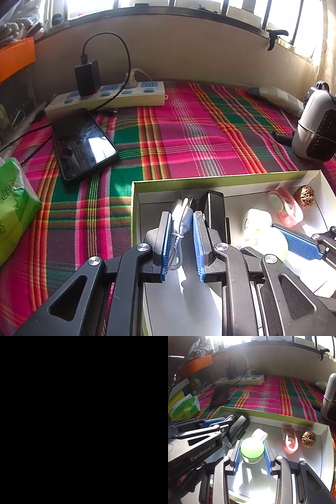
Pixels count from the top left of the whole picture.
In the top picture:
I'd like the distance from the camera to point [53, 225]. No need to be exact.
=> 13cm, roughly.
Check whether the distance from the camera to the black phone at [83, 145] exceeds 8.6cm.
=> yes
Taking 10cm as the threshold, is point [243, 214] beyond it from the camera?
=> yes
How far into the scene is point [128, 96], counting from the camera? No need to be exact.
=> The camera is 26cm from point [128, 96].
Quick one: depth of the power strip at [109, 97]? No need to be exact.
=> It's about 26cm away.
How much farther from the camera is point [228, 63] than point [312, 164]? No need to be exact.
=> Around 16cm, I think.
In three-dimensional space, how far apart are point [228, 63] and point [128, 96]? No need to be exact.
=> 32cm or so.
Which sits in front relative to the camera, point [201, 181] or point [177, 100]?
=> Should be point [201, 181].
